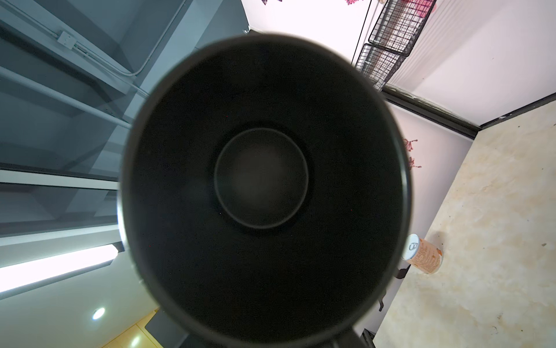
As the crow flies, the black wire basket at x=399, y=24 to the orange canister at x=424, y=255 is 22.4 in.
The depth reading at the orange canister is 19.8 in.
